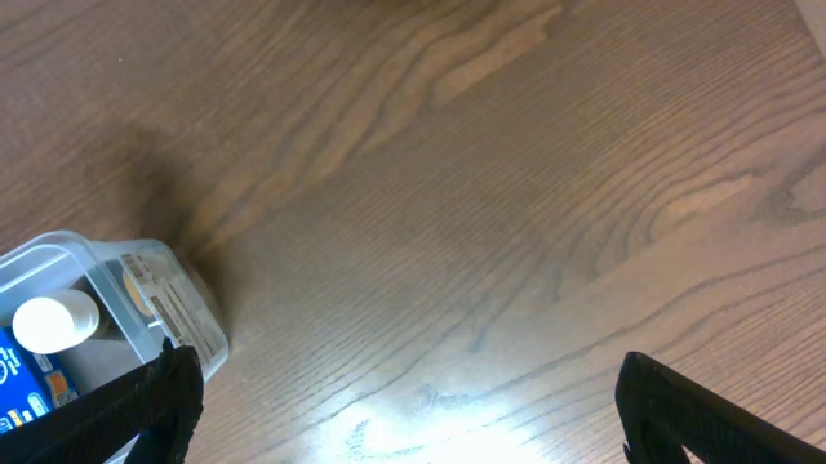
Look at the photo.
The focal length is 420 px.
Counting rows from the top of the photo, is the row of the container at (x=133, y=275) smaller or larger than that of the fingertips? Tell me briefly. The row number is smaller for the container at (x=133, y=275).
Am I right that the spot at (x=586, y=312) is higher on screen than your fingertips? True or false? True.
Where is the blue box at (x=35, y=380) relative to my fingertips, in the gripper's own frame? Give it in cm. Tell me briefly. Go 26.7 cm left, 15.0 cm down and 15.1 cm forward.
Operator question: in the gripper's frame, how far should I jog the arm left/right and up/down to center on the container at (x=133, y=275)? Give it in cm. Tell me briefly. It's 16.9 cm left and 5.9 cm down.
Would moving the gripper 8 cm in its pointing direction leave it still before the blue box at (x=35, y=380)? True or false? True
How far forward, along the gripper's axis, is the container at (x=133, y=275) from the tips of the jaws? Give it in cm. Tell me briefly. About 14.5 cm.
